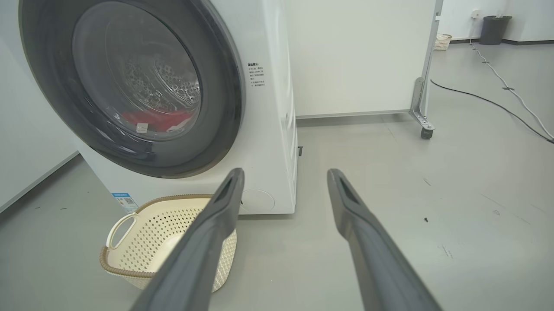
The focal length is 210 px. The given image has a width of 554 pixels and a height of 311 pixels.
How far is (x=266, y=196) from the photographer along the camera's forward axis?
56.1cm

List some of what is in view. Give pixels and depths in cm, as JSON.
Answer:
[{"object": "bin", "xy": [493, 30], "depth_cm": 172.6}]

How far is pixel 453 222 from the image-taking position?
0.519m

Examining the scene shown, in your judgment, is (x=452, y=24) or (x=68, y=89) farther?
(x=452, y=24)

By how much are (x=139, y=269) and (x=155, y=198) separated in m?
0.186

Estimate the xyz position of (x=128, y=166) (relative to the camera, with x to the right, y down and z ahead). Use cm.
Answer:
(-34.5, 2.7, 50.6)

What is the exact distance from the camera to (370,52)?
0.837m

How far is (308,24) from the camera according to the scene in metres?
0.802

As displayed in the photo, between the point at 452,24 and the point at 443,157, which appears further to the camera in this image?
the point at 452,24

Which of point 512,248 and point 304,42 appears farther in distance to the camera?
point 304,42

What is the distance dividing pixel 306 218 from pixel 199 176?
30.8 centimetres

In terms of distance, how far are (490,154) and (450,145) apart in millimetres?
116

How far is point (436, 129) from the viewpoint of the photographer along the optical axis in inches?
34.38

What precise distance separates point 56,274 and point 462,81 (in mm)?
1982

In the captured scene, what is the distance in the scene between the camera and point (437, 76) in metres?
1.356

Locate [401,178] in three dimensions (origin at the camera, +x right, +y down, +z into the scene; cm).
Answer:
(40.1, 7.5, 67.9)

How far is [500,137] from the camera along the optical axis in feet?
2.487

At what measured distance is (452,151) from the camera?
2.435ft
